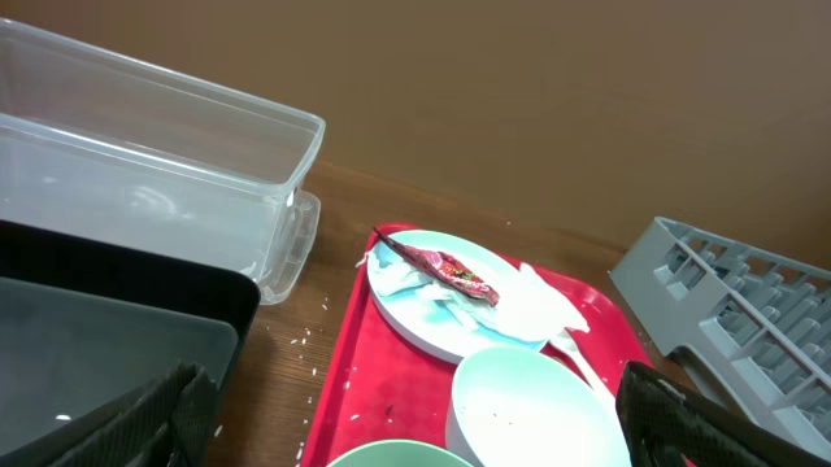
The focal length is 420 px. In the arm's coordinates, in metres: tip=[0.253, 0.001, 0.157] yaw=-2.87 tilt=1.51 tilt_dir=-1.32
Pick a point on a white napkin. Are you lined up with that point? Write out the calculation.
White napkin: at (539, 305)
Spot straight below the gripper: below the image
Gap right in the image ≈ 0.175 m
Gap up in the image ≈ 0.257 m
Image right, in the arm's axes = (cos(yaw), sin(yaw)) = (cos(-2.87), sin(-2.87)) = (-0.963, -0.268)
Image up, in the arm's axes = (-sin(yaw), cos(yaw)) = (0.268, -0.963)
Move = gap right × image right + gap up × image up = 0.175 × (-0.963, -0.268) + 0.257 × (0.268, -0.963) = (-0.100, -0.294) m
Goal = tip + move = (0.253, 0.001) + (-0.100, -0.294) = (0.153, -0.293) m
Distance to move = √((-0.100)² + (-0.294)²) = 0.311 m
Lined up (within 0.02 m)? 0.311 ≥ 0.02, so no
